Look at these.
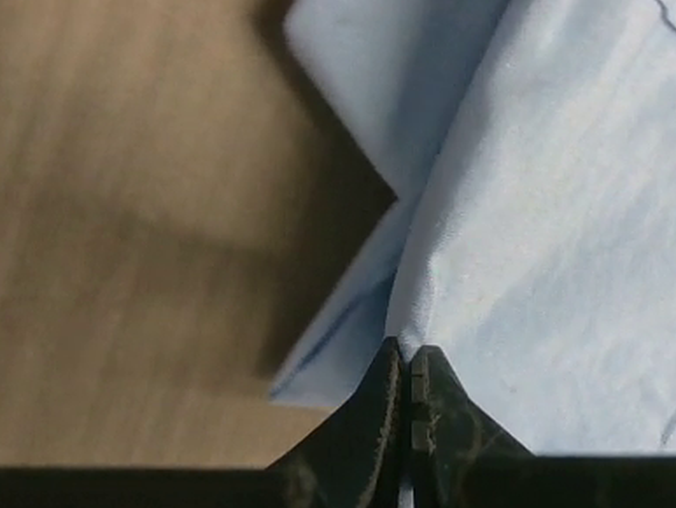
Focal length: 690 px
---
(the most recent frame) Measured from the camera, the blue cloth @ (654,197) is 17.5cm away.
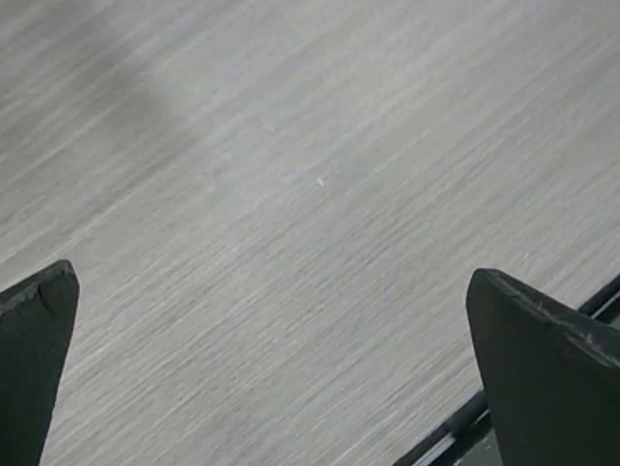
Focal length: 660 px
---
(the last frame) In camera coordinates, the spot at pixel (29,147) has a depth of 27.4cm.
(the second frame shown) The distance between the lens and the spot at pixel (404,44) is 32.7cm.
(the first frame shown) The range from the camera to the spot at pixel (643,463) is 3.3cm.
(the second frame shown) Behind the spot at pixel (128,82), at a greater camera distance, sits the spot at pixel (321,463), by 9.5cm.
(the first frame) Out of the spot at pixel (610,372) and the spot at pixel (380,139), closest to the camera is the spot at pixel (380,139).
